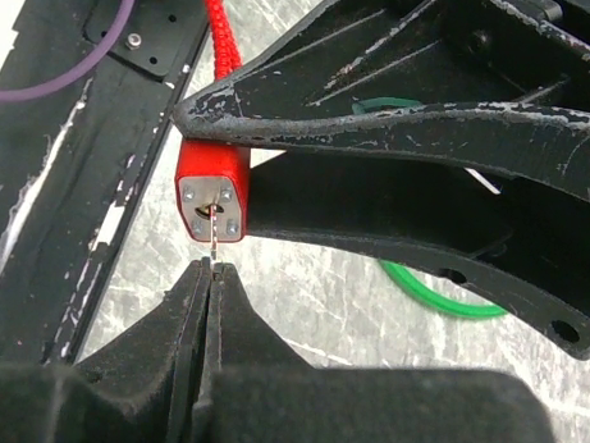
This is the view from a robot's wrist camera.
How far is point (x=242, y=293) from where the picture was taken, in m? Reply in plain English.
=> The range from the camera to point (x=242, y=293) is 0.117 m.
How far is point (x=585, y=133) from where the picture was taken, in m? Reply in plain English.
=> The range from the camera to point (x=585, y=133) is 0.115 m.
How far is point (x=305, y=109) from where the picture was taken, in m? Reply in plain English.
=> The range from the camera to point (x=305, y=109) is 0.145 m.
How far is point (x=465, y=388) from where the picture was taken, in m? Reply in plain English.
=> The range from the camera to point (x=465, y=388) is 0.034 m.
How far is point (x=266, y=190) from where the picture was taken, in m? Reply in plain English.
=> The range from the camera to point (x=266, y=190) is 0.181 m.
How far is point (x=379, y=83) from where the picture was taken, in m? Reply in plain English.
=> The range from the camera to point (x=379, y=83) is 0.147 m.
